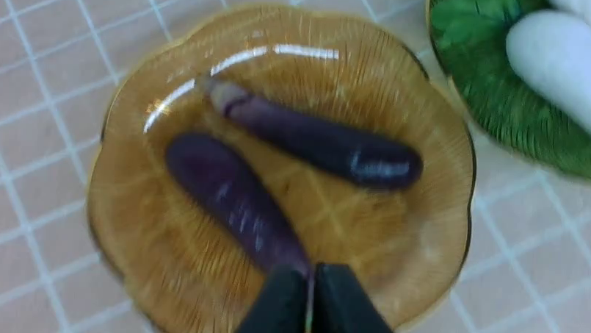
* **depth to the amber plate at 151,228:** 43.8 cm
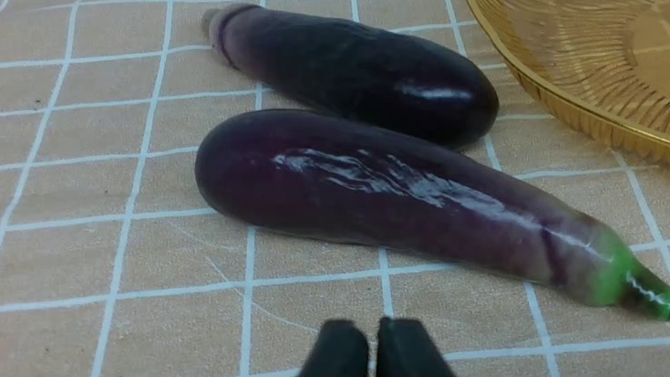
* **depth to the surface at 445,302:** 28.0 cm
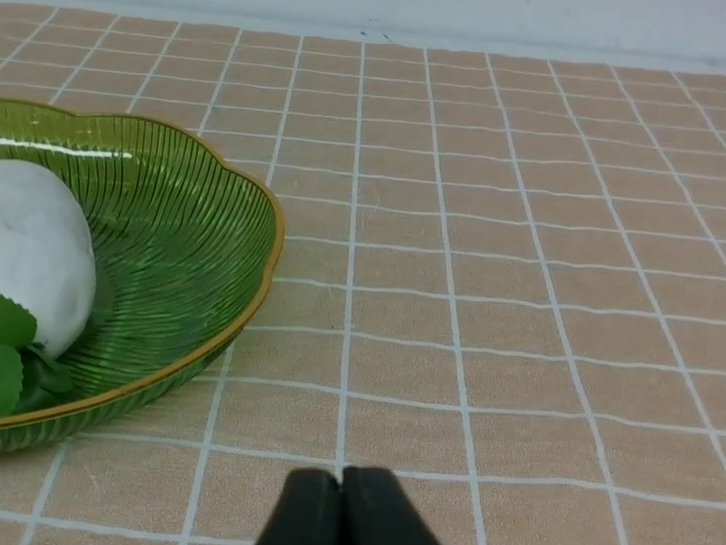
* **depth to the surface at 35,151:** 45.1 cm
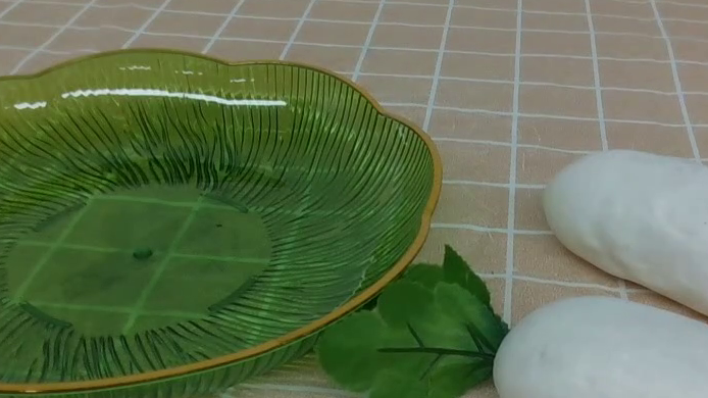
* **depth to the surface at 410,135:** 41.9 cm
